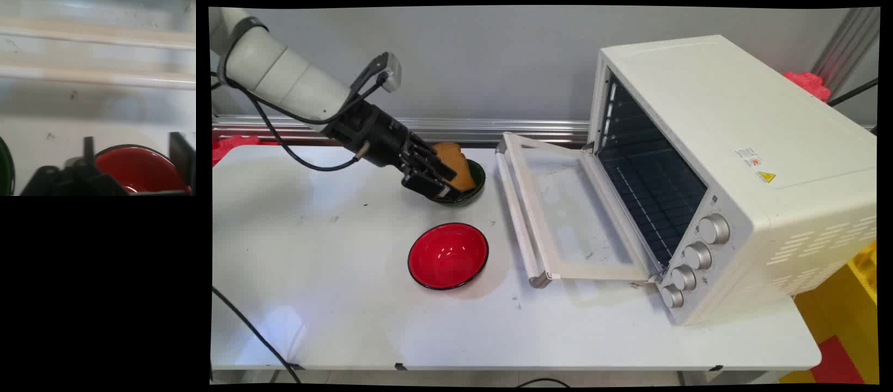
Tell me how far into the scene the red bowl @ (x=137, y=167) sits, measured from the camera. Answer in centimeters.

Depth: 35.9 cm.

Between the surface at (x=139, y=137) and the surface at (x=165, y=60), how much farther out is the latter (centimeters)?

The gap is 6.3 cm.

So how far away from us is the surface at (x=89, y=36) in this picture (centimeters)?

29.2 cm or so.

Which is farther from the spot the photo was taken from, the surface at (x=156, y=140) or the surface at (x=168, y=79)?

I think the surface at (x=156, y=140).

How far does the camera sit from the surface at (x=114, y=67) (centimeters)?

About 45.4 cm from the camera.

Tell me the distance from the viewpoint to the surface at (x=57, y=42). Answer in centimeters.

Roughly 45.4 cm.

